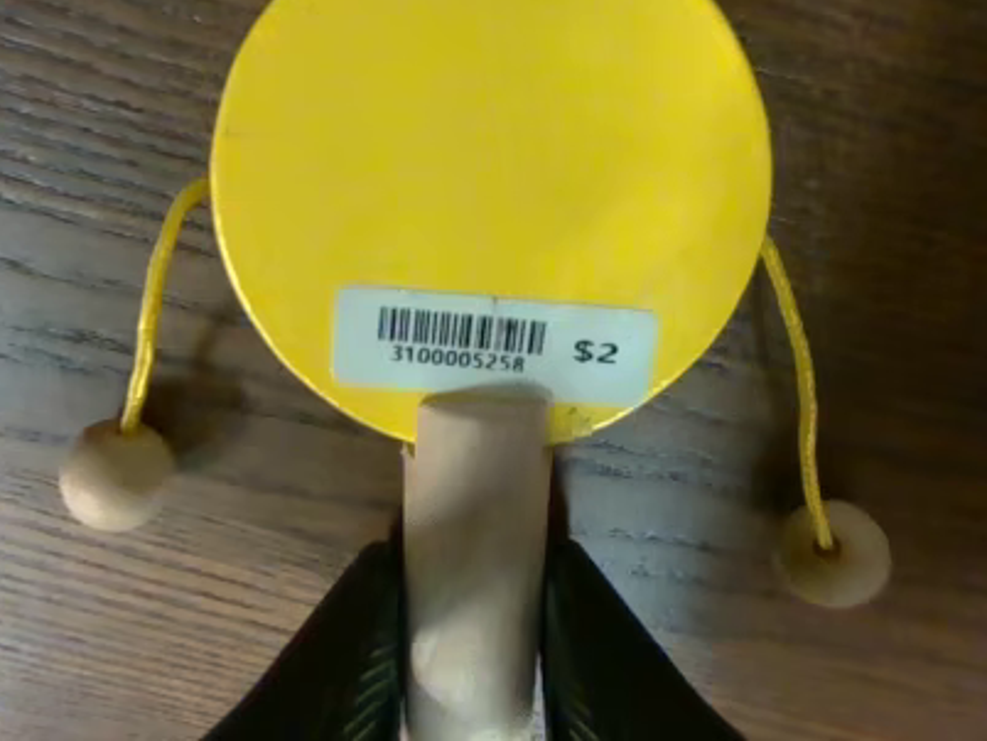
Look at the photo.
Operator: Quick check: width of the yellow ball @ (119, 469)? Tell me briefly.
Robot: The true width of the yellow ball @ (119, 469) is 11 mm.
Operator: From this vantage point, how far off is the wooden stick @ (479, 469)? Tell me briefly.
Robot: The range from the camera to the wooden stick @ (479, 469) is 76 mm.
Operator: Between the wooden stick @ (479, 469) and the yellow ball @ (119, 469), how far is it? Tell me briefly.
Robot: Straight-line distance, the yellow ball @ (119, 469) to the wooden stick @ (479, 469): 41 mm.
